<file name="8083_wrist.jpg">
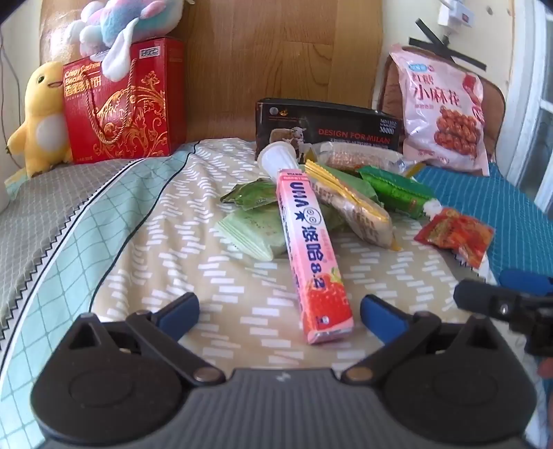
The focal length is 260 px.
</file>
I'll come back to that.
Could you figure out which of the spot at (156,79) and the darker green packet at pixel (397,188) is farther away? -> The spot at (156,79)
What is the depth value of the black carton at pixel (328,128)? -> Roughly 0.309 metres
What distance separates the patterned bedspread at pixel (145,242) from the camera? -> Roughly 0.188 metres
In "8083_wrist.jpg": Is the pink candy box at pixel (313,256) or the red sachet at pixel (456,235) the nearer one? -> The pink candy box
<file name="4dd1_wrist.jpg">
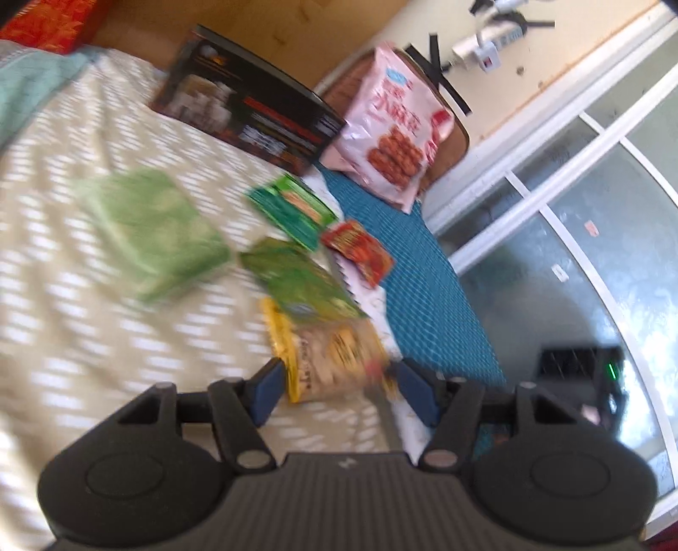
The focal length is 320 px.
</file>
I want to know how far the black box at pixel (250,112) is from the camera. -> Roughly 0.260 metres
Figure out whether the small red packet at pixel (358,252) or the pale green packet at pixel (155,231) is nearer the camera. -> The pale green packet
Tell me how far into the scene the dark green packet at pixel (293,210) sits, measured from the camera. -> Roughly 0.239 metres
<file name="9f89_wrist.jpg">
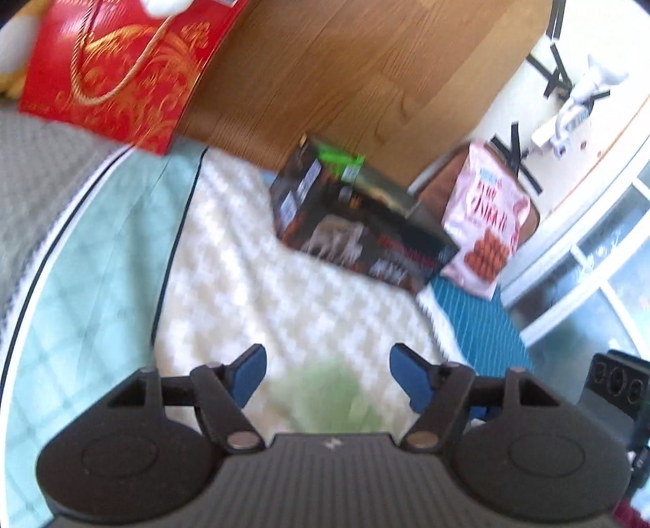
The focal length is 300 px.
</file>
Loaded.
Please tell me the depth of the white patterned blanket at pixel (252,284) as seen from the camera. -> Roughly 0.212 metres
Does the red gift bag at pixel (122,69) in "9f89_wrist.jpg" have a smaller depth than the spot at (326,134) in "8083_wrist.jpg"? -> Yep
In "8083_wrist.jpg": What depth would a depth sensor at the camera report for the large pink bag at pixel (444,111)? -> Roughly 0.339 metres
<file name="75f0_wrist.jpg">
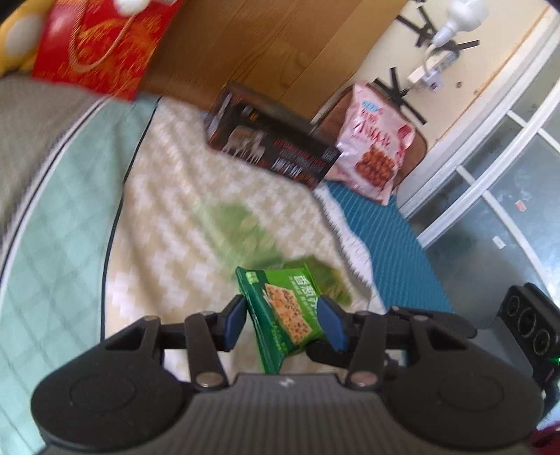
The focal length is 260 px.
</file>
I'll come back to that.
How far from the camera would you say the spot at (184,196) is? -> Roughly 0.242 metres
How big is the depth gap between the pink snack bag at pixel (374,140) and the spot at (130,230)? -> Roughly 0.328 metres
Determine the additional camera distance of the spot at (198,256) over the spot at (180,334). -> Roughly 0.117 metres
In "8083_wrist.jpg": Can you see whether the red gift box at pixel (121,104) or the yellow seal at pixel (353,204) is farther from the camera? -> The red gift box
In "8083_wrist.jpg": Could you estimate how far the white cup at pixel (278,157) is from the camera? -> Roughly 0.267 metres
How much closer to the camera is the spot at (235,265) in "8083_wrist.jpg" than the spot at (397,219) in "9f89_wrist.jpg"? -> 0.104 metres
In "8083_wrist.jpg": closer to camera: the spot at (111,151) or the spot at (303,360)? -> The spot at (303,360)
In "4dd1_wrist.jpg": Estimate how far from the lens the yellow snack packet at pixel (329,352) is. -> Roughly 0.155 metres
